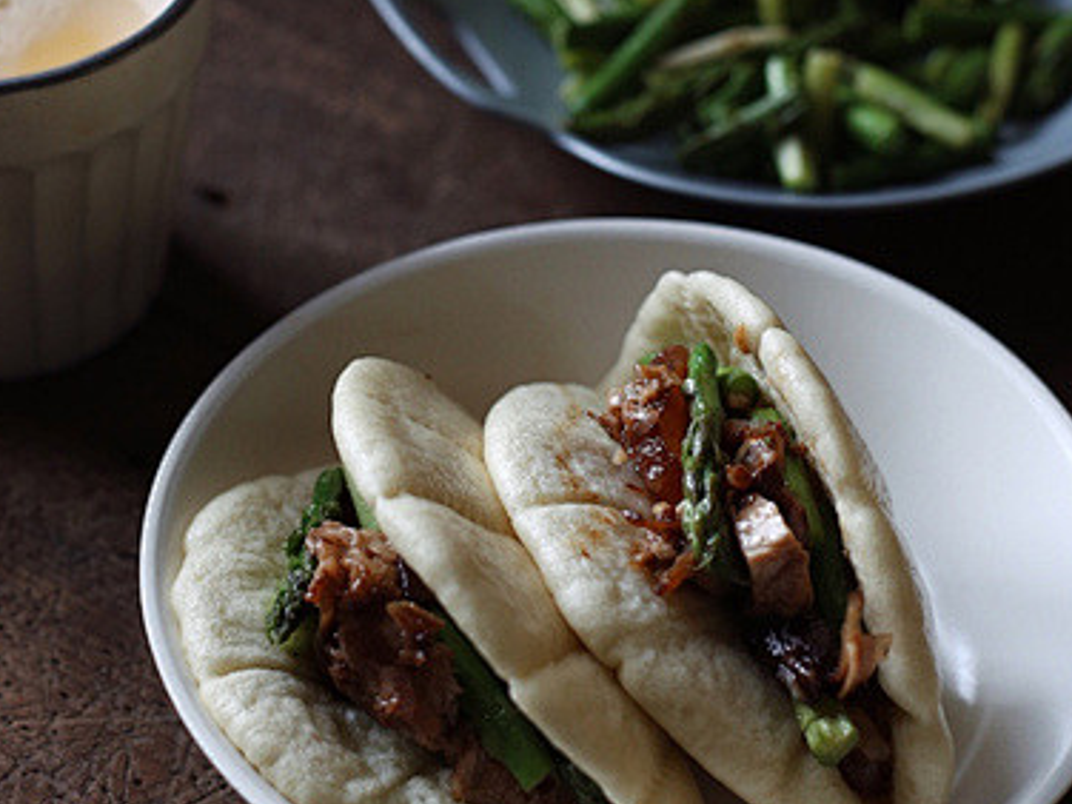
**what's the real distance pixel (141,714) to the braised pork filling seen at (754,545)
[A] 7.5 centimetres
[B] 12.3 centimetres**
B

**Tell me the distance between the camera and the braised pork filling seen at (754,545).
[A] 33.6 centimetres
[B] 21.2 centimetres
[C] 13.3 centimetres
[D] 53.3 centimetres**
D

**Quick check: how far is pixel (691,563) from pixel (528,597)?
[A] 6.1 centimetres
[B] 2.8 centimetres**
B

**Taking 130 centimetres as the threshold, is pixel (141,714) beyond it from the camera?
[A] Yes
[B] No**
B

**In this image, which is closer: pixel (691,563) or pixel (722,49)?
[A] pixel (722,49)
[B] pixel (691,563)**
B

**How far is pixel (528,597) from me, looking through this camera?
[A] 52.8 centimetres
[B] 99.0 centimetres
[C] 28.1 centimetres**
A

